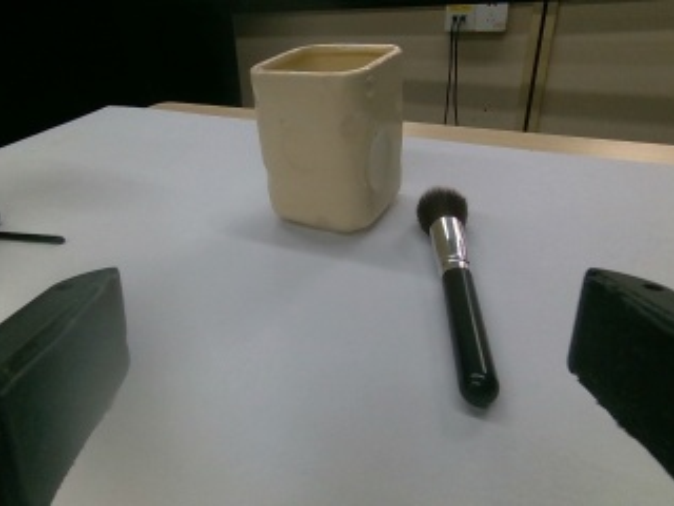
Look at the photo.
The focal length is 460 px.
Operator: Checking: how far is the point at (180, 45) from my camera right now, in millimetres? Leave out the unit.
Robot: 1265
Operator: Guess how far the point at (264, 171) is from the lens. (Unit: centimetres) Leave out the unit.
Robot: 42.2
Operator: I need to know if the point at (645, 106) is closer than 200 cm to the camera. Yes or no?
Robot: yes
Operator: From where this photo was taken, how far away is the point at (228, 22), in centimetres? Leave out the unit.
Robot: 134.1
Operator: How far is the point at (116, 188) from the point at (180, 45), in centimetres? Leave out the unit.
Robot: 102.8
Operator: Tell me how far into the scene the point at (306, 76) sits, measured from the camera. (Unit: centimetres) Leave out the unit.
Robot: 26.1
